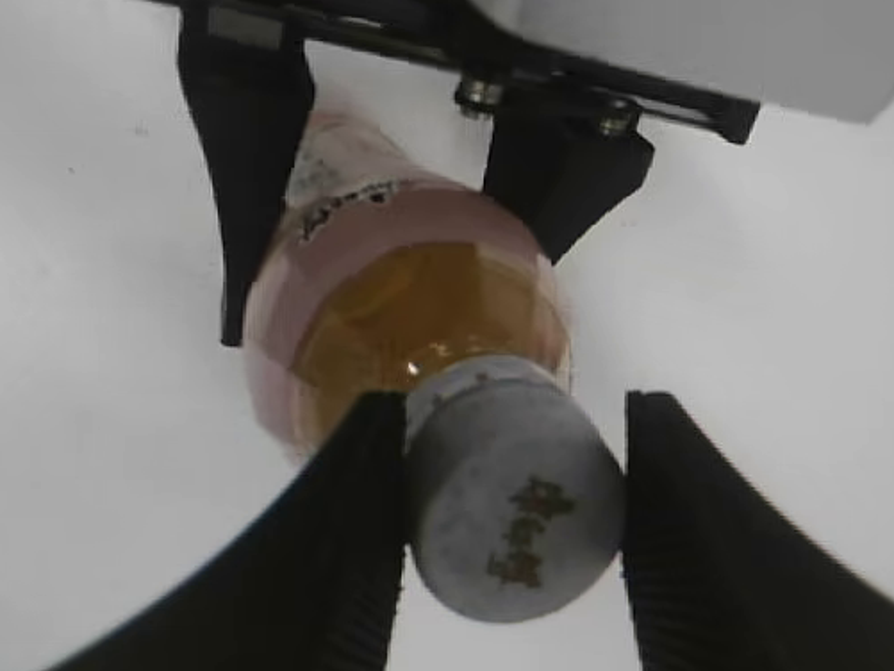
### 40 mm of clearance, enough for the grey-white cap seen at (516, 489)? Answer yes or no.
yes

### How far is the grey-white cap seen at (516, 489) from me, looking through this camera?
Approximately 107 mm.

